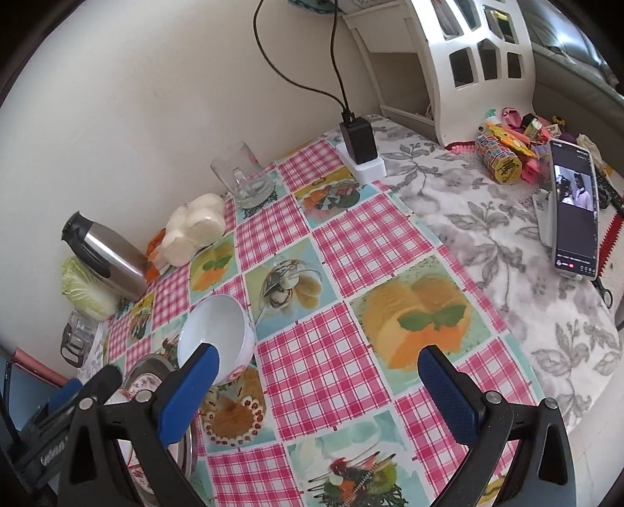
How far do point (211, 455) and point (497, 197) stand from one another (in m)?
0.51

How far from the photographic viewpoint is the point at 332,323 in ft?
0.85

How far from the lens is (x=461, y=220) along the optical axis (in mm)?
257

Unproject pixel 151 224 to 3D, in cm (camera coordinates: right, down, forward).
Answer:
(-46.8, -14.3, 55.1)

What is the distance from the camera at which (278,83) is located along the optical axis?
1.378 feet

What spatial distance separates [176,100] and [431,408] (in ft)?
2.27

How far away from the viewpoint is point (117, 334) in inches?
17.70

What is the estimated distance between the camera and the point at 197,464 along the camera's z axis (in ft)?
0.71

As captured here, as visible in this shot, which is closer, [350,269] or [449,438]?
[449,438]

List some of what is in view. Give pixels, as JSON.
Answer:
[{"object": "phone", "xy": [575, 211]}]

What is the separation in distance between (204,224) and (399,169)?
0.35 m

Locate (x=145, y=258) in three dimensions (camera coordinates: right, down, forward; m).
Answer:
(-0.431, -0.041, 0.492)

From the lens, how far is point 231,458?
0.21 m

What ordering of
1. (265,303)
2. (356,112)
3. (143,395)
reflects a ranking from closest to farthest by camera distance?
1. (143,395)
2. (265,303)
3. (356,112)

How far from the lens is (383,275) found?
0.871 feet

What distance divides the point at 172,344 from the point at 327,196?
0.36 meters

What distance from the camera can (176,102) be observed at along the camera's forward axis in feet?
1.21

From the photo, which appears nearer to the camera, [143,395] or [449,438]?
[143,395]
